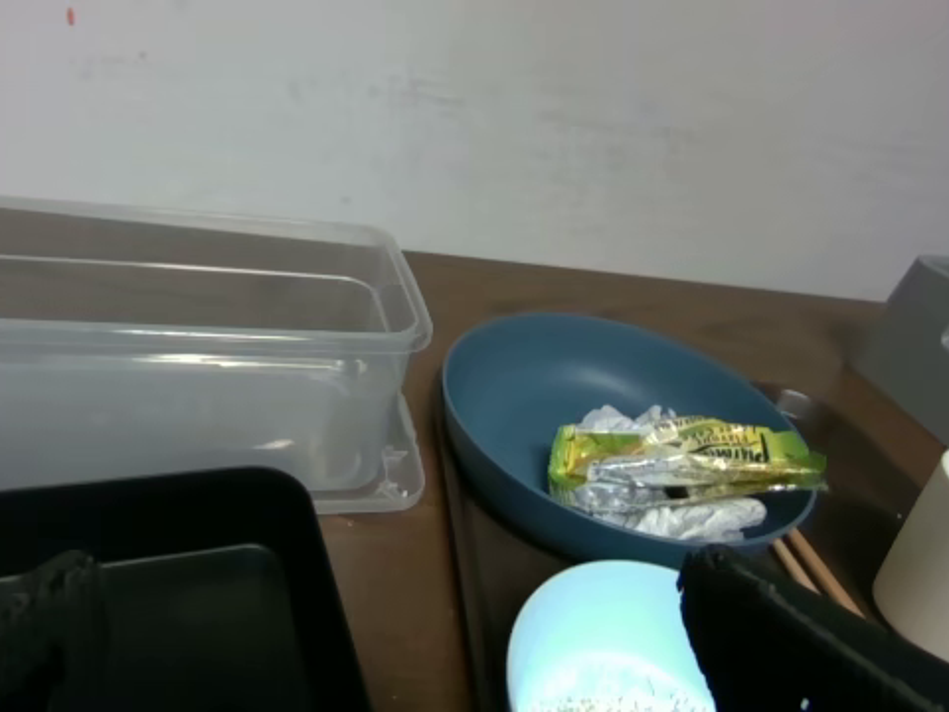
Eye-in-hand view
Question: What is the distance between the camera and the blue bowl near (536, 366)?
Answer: Depth: 0.428 metres.

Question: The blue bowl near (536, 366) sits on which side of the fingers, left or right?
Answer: Going by the photo, right.

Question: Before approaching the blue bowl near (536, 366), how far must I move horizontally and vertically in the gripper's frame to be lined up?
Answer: The gripper should go 0.097 metres right and 0.122 metres down.

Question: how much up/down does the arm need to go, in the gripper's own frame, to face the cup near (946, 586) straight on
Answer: Move 0.140 metres down.

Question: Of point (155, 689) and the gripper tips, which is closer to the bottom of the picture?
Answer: Point (155, 689) is nearer the bottom of the picture than the gripper tips.

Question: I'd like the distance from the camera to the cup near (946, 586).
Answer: Maybe 0.277 metres.

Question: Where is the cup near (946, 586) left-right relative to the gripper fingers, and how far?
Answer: 0.243 metres right, roughly.

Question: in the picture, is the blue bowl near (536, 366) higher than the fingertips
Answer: Yes.

